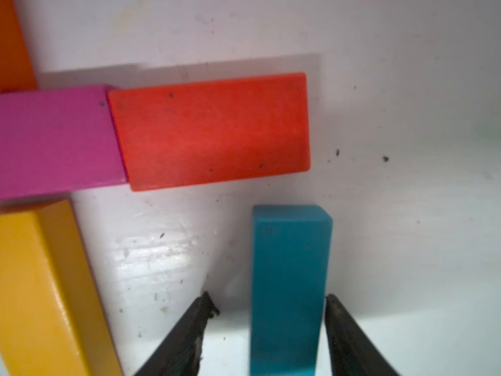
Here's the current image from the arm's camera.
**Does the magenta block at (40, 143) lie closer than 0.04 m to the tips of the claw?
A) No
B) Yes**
A

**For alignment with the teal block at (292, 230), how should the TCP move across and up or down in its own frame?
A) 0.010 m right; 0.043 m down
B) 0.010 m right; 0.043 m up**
B

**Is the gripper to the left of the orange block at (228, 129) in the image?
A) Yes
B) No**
B

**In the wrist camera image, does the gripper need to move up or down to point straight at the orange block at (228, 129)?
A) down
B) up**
B

